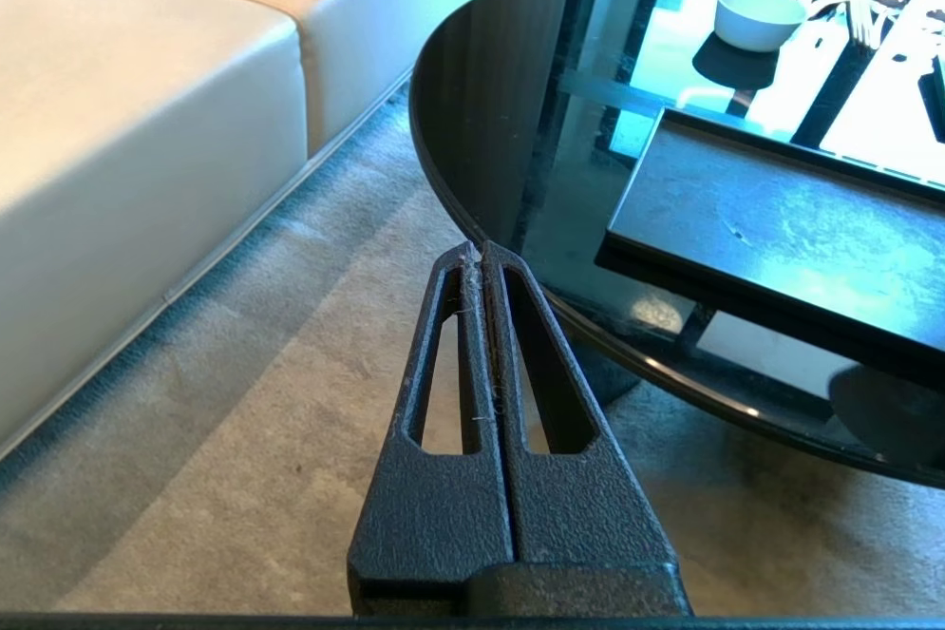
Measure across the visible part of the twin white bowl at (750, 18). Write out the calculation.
Real size ≈ 10.5 cm
Endpoints: (716, 12), (797, 27)
Apparent size = √((797 - 716)² + (27 - 12)²) = 82 px
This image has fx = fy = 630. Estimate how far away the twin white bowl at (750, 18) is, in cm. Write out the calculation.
Depth = focal length × real size / apparent size = 630 × 10.5 / 82 = 80.7 cm
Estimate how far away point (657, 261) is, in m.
0.547
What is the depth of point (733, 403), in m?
0.458
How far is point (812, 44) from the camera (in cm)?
88.8
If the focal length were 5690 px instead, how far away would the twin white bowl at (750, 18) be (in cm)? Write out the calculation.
Depth = focal length × real size / apparent size = 5690 × 10.5 / 82 = 728.6 cm
